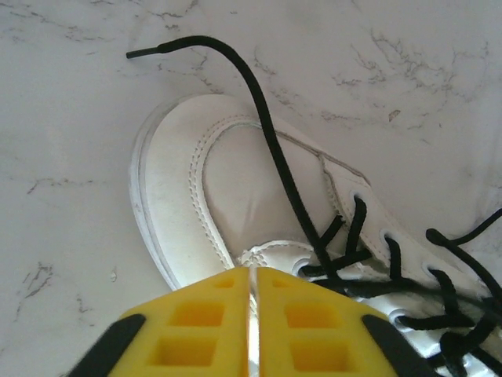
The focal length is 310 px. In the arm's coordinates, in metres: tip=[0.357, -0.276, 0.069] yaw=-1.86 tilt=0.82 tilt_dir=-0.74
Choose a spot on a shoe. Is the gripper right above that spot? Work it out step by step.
Shoe: at (220, 200)
Spot straight below the gripper: (203, 271)
Offset right in the image ≈ -0.007 m (measured parallel to the ground, though from here the point appears right of the landing spot)
Offset up in the image ≈ 0.027 m
Image right, in the arm's axes = (cos(yaw), sin(yaw)) = (cos(-1.86), sin(-1.86)) = (-0.285, -0.958)
Image up, in the arm's axes = (-sin(yaw), cos(yaw)) = (0.958, -0.285)
Move = offset right × image right + offset up × image up = -0.007 × (-0.285, -0.958) + 0.027 × (0.958, -0.285) = (0.028, -0.001) m
New position = tip + move = (0.357, -0.276) + (0.028, -0.001) = (0.385, -0.277) m
Length of the move = √(0.028² + (-0.001)²) = 0.028 m
Lined up (within 0.02 m)? 0.028 ≥ 0.02, so no
